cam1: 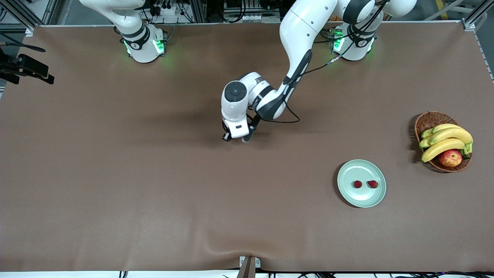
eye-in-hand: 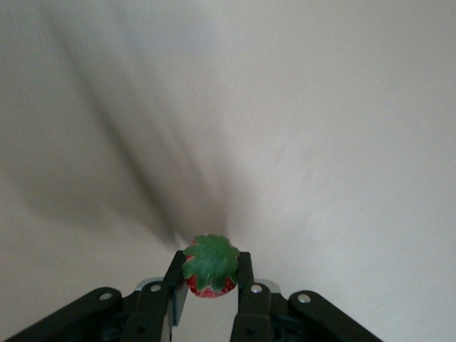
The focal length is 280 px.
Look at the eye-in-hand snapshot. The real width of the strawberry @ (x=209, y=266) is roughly 27 millimetres.
